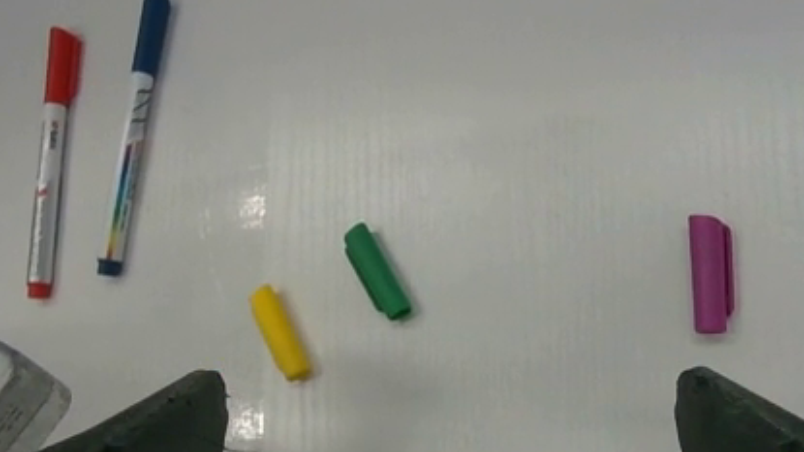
If image x increased to the left instead, would the x of the green cap at x=367, y=257 minus the x of the purple cap at x=710, y=235 be positive or negative?
Answer:
Positive.
If this picture were projected onto a screen, which side would the purple cap at x=710, y=235 be on for the audience in front: left or right?
Answer:
Right.
If a vertical line swept across the image from left to right, which would it hit last: the blue cap at x=155, y=12 or the green cap at x=367, y=257?
Answer:
The green cap.
If this image loads line by line from the top down, which of the blue cap at x=155, y=12 or the green cap at x=367, y=257 appears on screen first?
Answer:
The blue cap.
To keep a napkin apart from the blue cap at x=155, y=12, which side of the photo, left or right, should it be placed on?
Answer:
Right.
